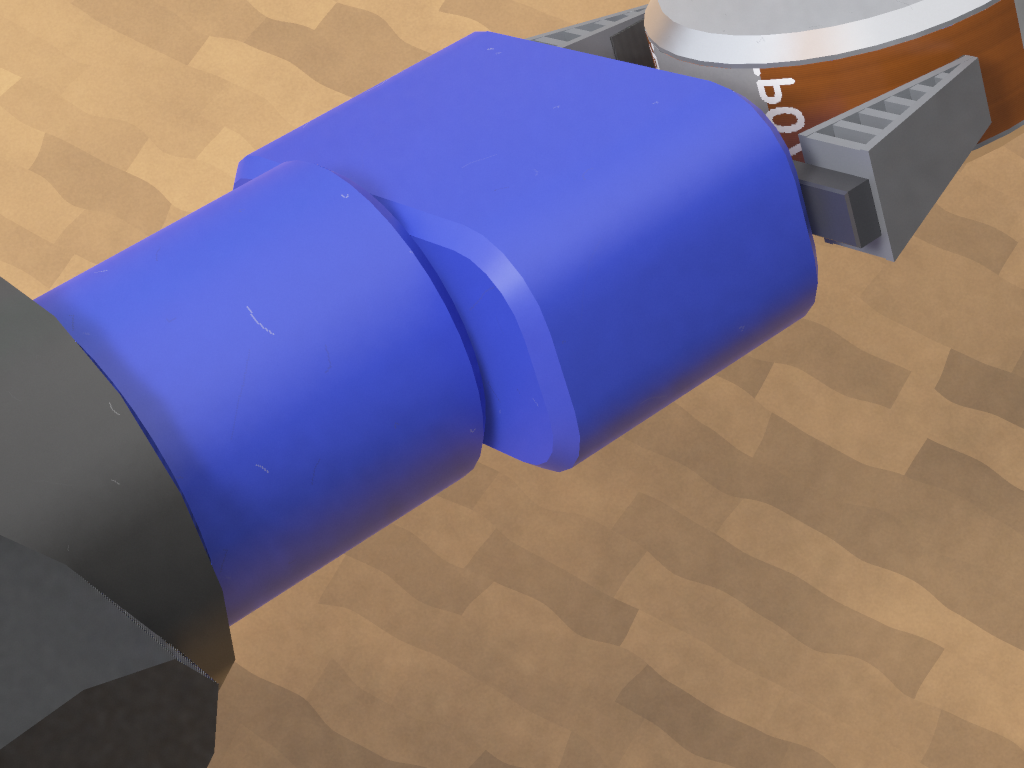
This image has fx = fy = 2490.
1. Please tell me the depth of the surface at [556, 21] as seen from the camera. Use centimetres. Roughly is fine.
approximately 69 cm
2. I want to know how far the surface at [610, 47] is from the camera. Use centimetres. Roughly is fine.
approximately 53 cm
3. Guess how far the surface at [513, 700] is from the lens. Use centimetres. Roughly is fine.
approximately 60 cm
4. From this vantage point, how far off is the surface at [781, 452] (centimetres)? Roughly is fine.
approximately 63 cm
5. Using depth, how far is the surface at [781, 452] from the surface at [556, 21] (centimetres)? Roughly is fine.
approximately 14 cm
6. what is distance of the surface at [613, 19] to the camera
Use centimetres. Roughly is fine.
approximately 53 cm
